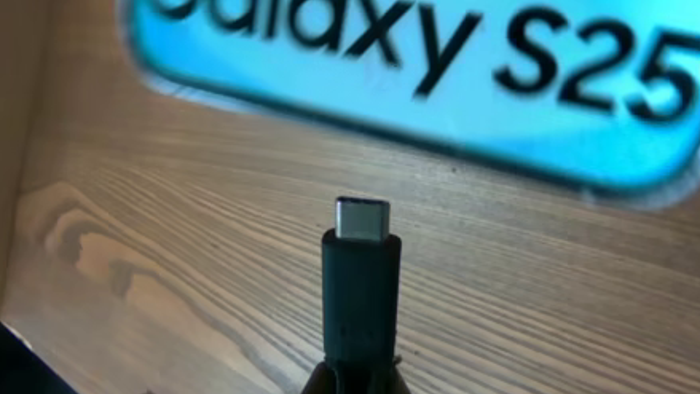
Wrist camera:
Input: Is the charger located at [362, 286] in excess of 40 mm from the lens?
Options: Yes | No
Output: Yes
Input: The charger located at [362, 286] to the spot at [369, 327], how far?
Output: 7 mm
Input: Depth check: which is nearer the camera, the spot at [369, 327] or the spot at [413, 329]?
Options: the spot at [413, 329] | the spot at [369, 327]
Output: the spot at [369, 327]
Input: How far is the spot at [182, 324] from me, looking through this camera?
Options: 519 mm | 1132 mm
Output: 519 mm
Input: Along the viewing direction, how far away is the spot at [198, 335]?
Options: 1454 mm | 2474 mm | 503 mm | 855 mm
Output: 503 mm
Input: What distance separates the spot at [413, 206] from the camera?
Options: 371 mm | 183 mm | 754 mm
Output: 371 mm
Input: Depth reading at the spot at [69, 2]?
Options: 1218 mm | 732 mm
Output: 732 mm
